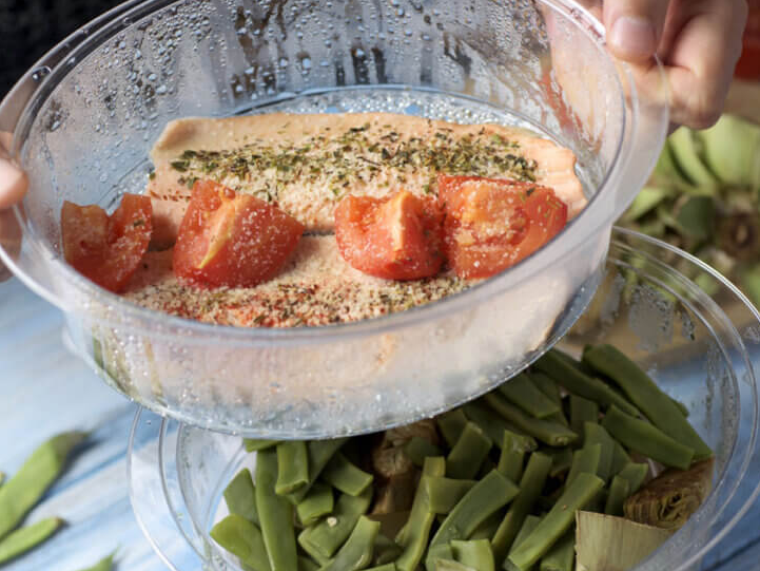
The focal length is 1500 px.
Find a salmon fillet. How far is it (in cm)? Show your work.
Pixel: (346, 159)
Edge pixels: (152, 159), (572, 159)
Apparent size = 572 − 152 = 420 px
Physical size ≈ 15.0 cm
Distance = focal length × physical size ÷ apparent size = 1500 × 15.0 ÷ 420 = 53.6 cm
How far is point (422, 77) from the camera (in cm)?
57.3
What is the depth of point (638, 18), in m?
0.487
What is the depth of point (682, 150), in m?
0.771
